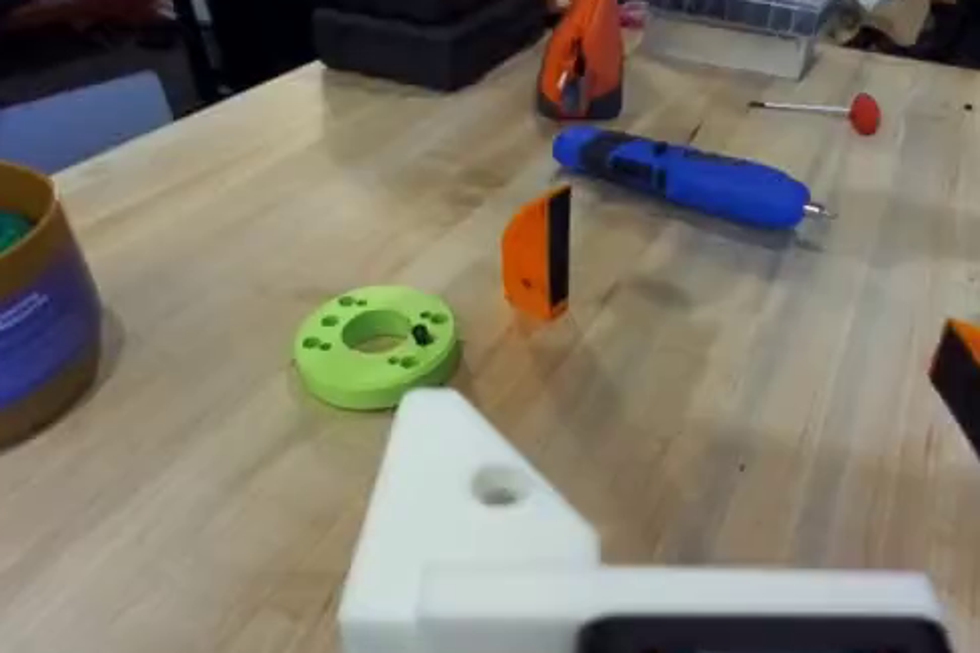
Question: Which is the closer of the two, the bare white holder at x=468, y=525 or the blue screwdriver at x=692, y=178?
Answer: the bare white holder

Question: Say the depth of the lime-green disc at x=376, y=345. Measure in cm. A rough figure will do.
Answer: approx. 42cm

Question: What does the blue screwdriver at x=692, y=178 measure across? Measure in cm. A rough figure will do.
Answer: approx. 5cm

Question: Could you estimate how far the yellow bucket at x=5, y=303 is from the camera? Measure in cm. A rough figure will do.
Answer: approx. 32cm

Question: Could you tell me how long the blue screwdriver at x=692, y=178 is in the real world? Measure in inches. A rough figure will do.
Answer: approx. 8in

